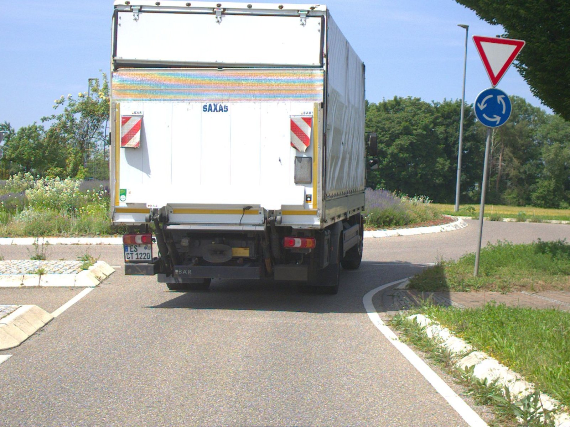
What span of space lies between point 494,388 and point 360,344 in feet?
10.1

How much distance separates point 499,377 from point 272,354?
2.34 m

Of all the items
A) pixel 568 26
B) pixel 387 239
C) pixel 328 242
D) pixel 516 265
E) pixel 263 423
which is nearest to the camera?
pixel 263 423

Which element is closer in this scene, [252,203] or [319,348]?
[319,348]

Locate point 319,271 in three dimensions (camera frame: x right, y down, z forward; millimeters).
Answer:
(453, 764, 16179)

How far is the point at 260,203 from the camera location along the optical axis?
1391 centimetres

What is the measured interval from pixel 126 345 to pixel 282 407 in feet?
11.5

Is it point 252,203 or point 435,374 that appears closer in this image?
point 435,374

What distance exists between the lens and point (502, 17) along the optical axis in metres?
19.9

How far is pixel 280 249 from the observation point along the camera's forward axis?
1421cm

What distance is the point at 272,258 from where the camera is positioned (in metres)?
14.5

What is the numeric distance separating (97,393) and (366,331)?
4.47 meters

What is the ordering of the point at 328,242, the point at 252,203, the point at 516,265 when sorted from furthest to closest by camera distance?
the point at 516,265
the point at 328,242
the point at 252,203

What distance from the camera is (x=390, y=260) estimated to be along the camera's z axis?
2370 cm

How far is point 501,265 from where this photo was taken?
64.5 ft

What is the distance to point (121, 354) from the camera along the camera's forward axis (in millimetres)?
10869

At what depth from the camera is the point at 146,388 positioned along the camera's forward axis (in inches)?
354

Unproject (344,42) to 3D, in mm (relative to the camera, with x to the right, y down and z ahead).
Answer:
(747, -2142, 15393)

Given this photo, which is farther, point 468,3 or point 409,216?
point 409,216

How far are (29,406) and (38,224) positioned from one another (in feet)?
70.2

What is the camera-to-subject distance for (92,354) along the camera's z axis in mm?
10782

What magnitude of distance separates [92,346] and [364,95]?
8.47 meters

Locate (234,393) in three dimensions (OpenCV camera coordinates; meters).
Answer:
(-0.36, 1.28, 8.72)
